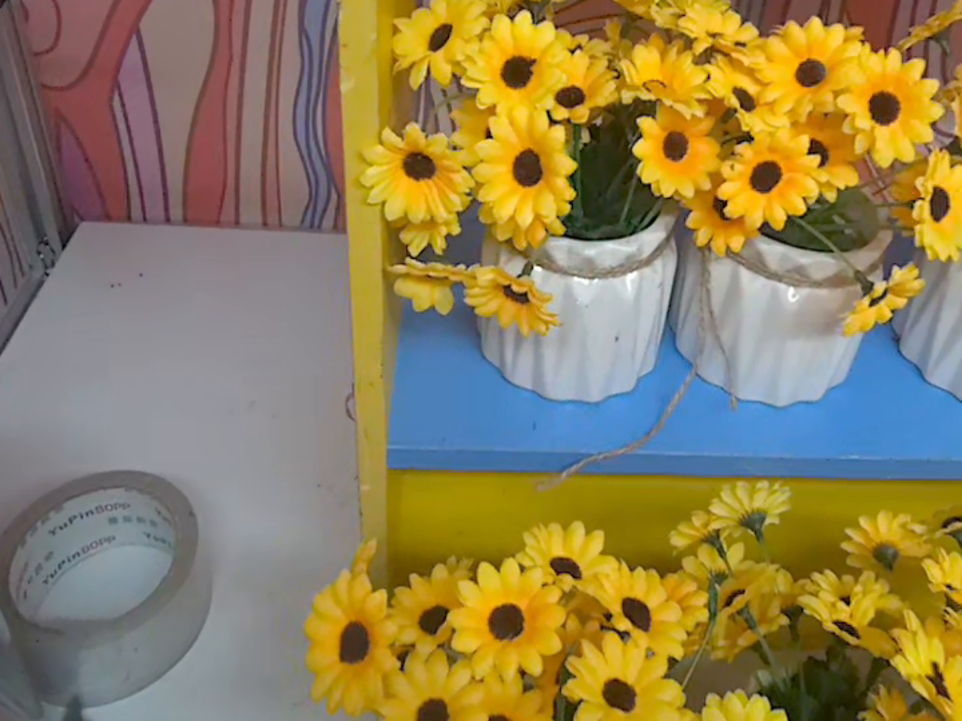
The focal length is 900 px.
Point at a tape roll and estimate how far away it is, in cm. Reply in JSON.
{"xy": [96, 577], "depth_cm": 47.9}
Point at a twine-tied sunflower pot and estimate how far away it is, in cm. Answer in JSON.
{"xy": [603, 283], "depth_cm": 37.0}
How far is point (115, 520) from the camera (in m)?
0.48
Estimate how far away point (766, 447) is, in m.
0.40
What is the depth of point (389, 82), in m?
0.31
